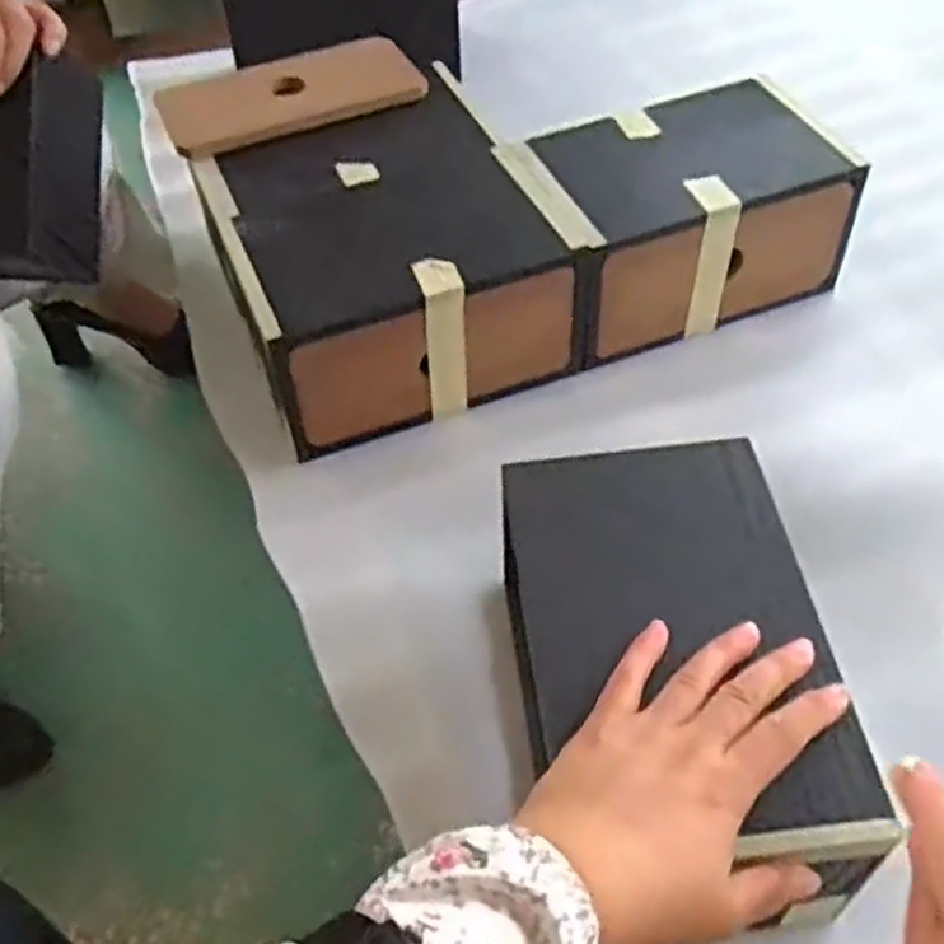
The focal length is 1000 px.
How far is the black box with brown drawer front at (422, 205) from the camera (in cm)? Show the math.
Opposite edges: (274, 396), (588, 270)
Physical size ~ 24.4 cm
Size in pixels = sqrt((588 - 274)**2 + (396 - 270)**2) = 338 px
Distance = focal length * physical size / size in pixels = 1000 * 24.4 / 338 = 72.2 cm
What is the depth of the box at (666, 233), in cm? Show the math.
Opposite edges: (580, 263), (862, 186)
Physical size ~ 21.8 cm
Size in pixels = sqrt((862 - 580)**2 + (263 - 186)**2) = 292 px
Distance = focal length * physical size / size in pixels = 1000 * 21.8 / 292 = 74.7 cm
